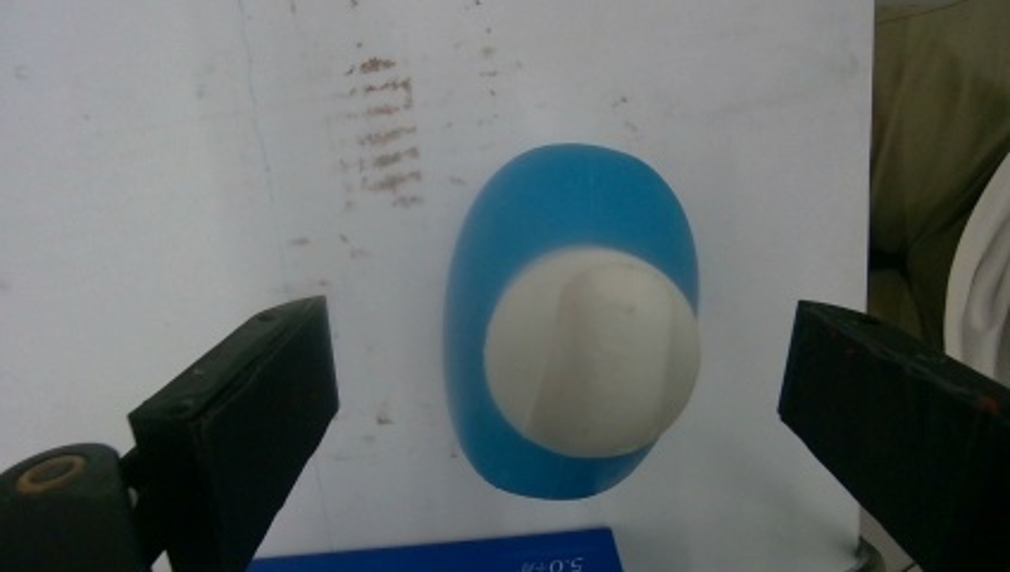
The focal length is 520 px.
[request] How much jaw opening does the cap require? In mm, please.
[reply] 31 millimeters
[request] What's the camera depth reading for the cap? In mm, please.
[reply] 69 millimeters
